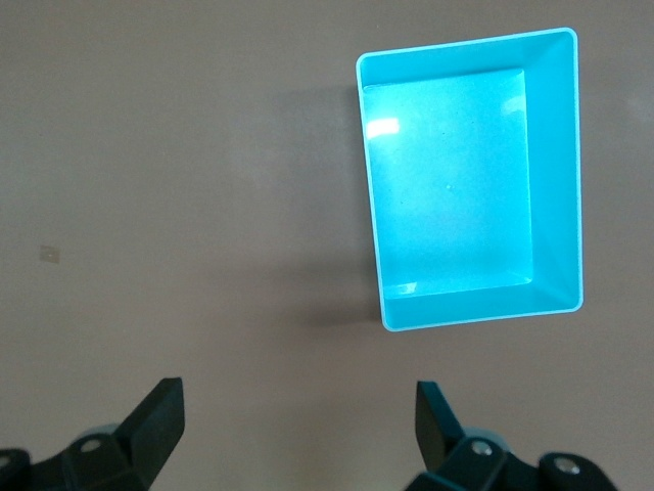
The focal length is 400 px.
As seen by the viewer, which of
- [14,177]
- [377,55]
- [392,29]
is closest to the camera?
[377,55]

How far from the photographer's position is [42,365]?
1.955 ft

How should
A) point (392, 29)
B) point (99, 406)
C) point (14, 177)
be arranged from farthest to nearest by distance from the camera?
1. point (99, 406)
2. point (14, 177)
3. point (392, 29)

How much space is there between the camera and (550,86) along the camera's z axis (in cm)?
47.4

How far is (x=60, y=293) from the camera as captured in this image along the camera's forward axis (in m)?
0.578

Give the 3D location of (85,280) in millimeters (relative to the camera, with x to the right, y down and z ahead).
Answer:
(-358, 49, 574)

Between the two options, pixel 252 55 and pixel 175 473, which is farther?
pixel 175 473

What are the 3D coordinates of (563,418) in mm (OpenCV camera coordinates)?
(356, 261, 596)

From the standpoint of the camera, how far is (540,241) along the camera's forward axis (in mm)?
534

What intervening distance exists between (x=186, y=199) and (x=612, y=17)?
616mm

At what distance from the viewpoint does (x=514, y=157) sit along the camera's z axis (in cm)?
54.1

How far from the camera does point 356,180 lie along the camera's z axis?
0.548 m

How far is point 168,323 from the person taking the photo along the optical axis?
22.93 inches

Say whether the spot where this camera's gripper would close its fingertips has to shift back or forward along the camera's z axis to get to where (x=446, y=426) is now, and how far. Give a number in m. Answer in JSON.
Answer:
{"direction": "back", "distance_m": 0.048}

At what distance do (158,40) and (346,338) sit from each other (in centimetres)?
48.5

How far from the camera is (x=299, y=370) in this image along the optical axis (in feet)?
1.939

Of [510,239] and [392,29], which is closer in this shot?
[392,29]

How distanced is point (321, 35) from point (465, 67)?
19.1 centimetres

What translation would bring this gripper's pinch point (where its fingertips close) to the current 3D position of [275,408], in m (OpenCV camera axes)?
(-0.072, 0.186, 0.437)

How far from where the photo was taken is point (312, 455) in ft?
2.008

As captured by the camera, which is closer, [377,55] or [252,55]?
[377,55]

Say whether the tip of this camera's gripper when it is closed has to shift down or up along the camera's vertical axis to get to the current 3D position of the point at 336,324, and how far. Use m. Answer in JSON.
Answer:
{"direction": "down", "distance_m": 0.054}

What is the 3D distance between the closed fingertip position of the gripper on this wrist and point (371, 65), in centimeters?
40.3

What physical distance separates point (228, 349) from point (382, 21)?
50.4cm

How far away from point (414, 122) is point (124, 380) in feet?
1.870

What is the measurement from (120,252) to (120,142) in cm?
15.4

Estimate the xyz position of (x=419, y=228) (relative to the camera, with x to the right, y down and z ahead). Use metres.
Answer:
(0.126, -0.026, 0.557)
